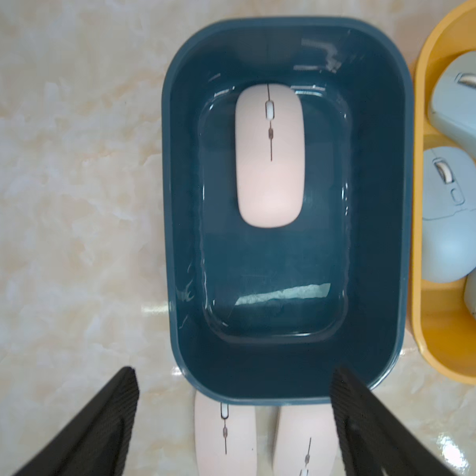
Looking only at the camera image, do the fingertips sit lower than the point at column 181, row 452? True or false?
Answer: False
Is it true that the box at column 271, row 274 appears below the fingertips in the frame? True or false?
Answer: False
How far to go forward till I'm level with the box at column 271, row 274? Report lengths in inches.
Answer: Roughly 6 inches
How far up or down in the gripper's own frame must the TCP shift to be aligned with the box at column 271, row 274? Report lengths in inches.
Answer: Down: 2 inches
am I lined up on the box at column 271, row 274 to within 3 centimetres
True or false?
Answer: False
